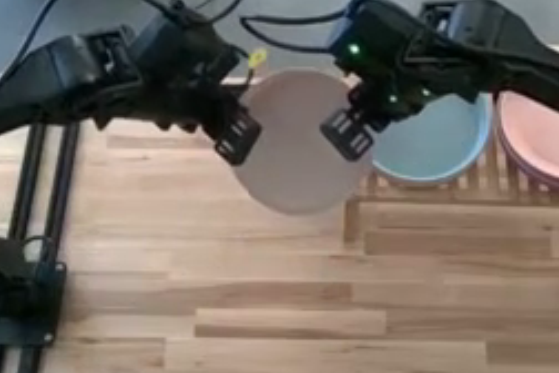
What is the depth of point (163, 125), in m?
0.776
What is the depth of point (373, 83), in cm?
76.0
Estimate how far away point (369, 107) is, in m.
0.784
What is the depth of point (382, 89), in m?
0.763
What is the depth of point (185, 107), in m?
0.773
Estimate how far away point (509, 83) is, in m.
0.646
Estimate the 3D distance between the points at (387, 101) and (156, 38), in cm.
25.1
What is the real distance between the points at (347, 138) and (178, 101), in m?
0.186
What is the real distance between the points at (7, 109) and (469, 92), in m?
0.437
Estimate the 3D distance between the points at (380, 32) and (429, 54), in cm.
5.1
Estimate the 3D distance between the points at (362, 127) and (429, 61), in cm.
14.9
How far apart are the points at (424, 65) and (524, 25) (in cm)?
9.8
